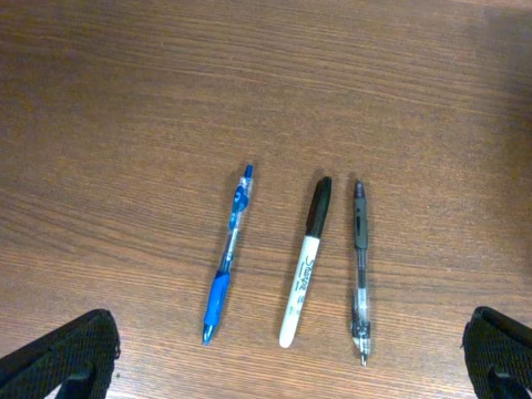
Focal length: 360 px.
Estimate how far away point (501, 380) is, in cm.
8.2
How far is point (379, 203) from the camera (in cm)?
29.7
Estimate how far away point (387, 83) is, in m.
0.313
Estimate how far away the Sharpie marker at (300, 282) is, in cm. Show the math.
Real span ≈ 13.6 cm
Endpoints: (285, 348), (326, 177)
Span in pixels = sqrt((326 - 285)^2 + (348 - 177)^2) = 176 px
Distance = focal length * real span / span in pixels = 360 * 13.6 / 176 = 27.8 cm
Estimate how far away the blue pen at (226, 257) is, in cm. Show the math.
Real span ≈ 14.4 cm
Endpoints: (205, 344), (250, 164)
Span in pixels = sqrt((250 - 205)^2 + (344 - 164)^2) = 186 px
Distance = focal length * real span / span in pixels = 360 * 14.4 / 186 = 27.9 cm
